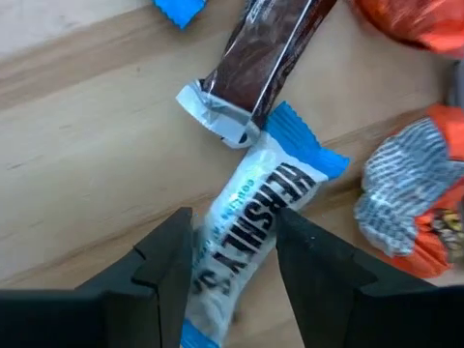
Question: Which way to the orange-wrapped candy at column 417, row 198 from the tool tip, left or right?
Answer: right

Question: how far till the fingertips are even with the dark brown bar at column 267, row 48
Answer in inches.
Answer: 0.6in

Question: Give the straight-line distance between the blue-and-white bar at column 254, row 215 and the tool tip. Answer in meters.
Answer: 0.008m

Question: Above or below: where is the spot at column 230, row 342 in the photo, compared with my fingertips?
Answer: below

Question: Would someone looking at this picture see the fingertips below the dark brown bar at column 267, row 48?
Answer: yes

